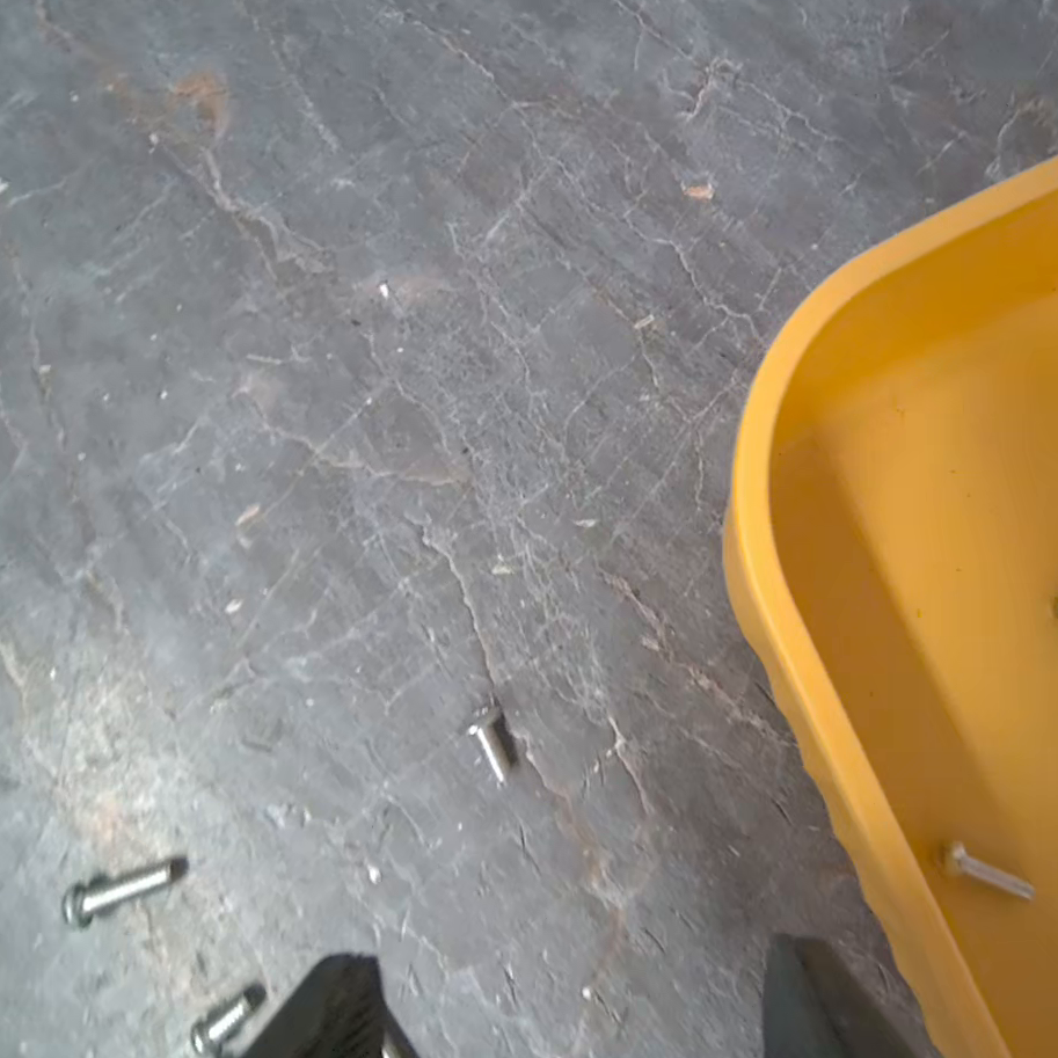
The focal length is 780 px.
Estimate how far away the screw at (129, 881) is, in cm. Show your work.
Actual size ~ 2.9 cm
Opposite edges: (64, 914), (180, 856)
Size in the image = sqrt((180 - 64)**2 + (914 - 856)**2) = 130 px
Distance = focal length * actual size / size in the image = 780 * 2.9 / 130 = 17.4 cm
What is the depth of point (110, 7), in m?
0.220
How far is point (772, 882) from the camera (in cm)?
19.2
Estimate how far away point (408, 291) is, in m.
0.211
